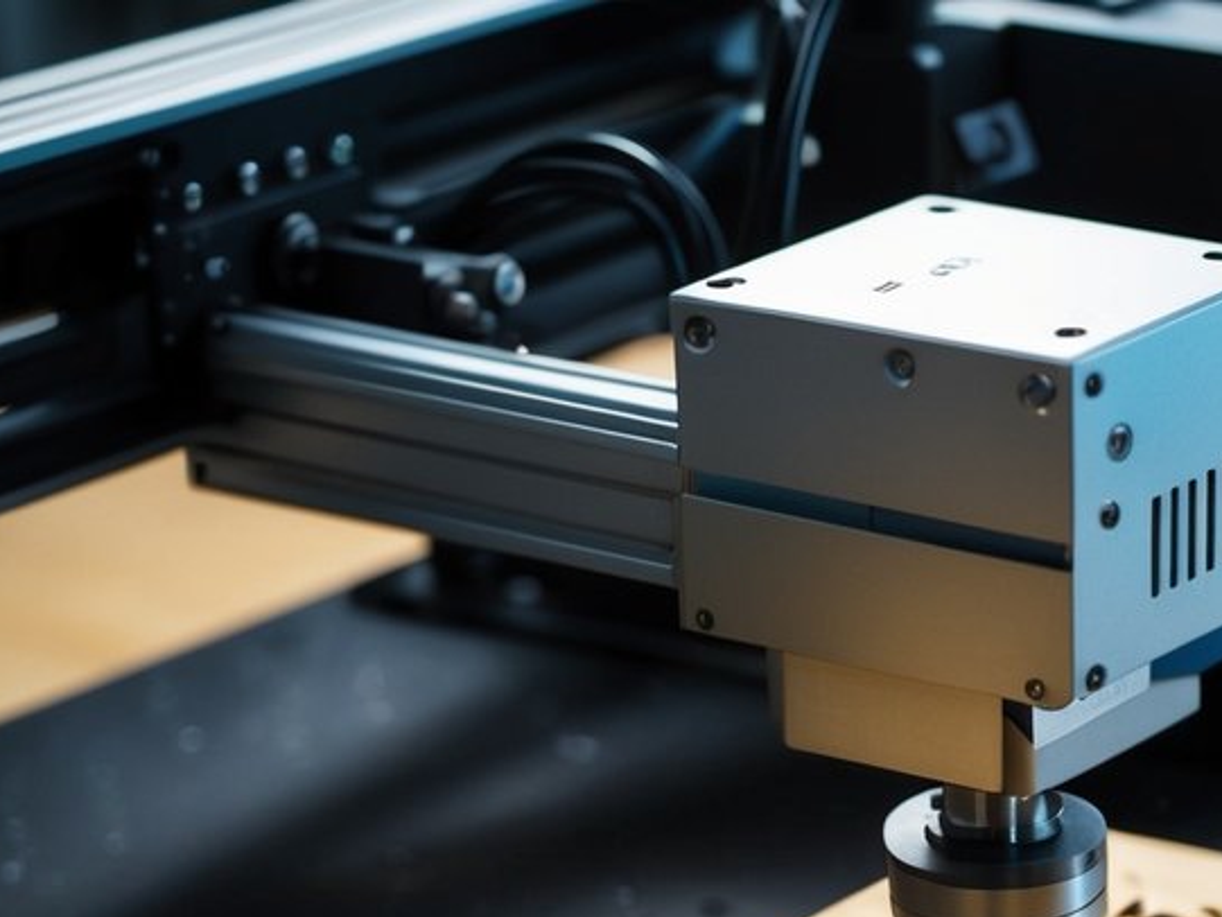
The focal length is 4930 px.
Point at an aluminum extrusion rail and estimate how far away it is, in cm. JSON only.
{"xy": [448, 439], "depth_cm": 95.1}
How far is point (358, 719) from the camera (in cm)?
109.8
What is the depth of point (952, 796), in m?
0.841
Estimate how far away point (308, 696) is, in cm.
111.2
